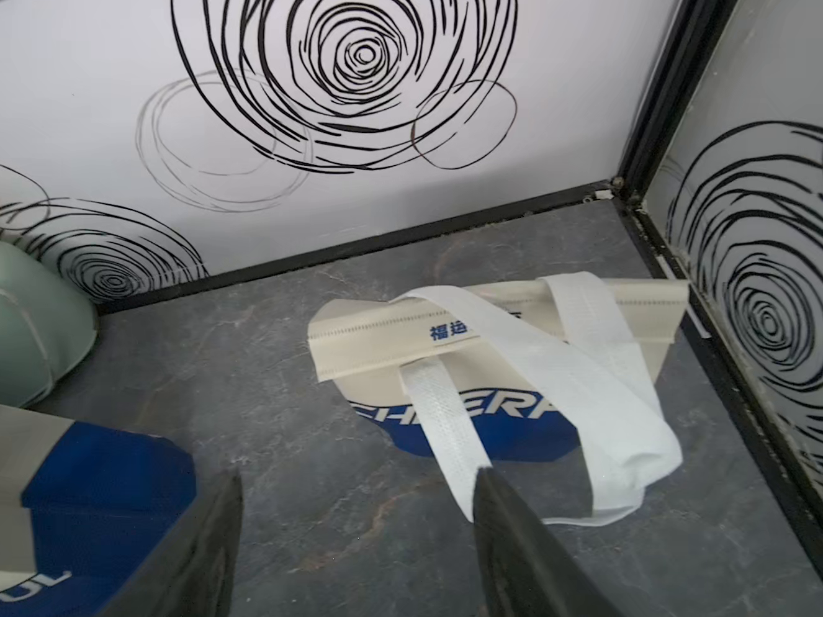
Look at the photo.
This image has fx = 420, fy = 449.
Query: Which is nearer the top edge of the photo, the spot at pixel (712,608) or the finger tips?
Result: the finger tips
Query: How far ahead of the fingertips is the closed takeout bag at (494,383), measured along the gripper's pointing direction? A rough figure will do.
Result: 15 centimetres
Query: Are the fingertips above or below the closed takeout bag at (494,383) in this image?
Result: below
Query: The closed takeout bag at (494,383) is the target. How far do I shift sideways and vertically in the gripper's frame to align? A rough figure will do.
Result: right by 9 centimetres, down by 11 centimetres
